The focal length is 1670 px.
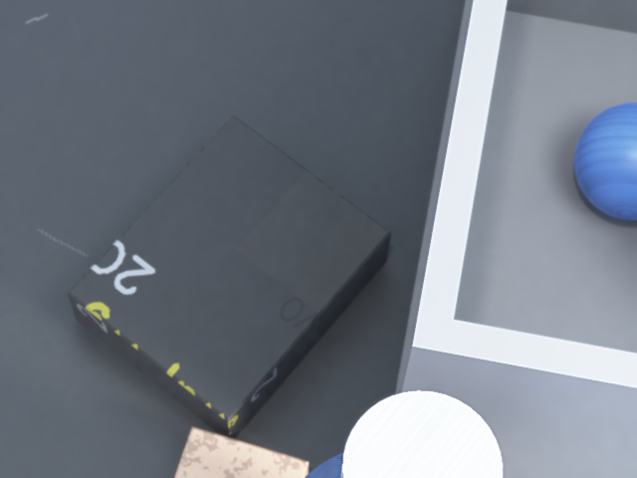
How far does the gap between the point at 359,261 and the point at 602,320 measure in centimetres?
8.8

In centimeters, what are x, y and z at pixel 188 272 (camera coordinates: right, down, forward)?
(-4.2, 1.1, 54.5)

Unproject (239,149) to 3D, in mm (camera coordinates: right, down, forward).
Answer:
(-27, -30, 562)

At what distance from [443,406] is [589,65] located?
0.31m

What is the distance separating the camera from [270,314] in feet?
1.77

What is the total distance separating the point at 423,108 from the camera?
0.60 metres

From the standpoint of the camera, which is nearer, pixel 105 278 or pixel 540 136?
pixel 105 278

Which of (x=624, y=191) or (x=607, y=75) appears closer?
(x=624, y=191)

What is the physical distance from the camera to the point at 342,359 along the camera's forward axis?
0.56 meters

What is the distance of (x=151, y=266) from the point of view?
546 mm

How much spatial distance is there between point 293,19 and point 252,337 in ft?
0.45

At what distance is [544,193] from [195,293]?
0.429 feet

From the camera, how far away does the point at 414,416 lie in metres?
0.32

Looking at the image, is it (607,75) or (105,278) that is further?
(607,75)

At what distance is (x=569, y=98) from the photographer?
0.60m

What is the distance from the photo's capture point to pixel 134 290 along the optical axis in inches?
21.36

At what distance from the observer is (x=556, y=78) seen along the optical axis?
603mm

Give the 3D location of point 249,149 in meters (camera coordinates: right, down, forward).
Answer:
(-0.023, -0.030, 0.562)

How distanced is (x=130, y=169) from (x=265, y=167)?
56 millimetres

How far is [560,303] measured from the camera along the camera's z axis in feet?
1.87

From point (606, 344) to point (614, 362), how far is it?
0.593 feet
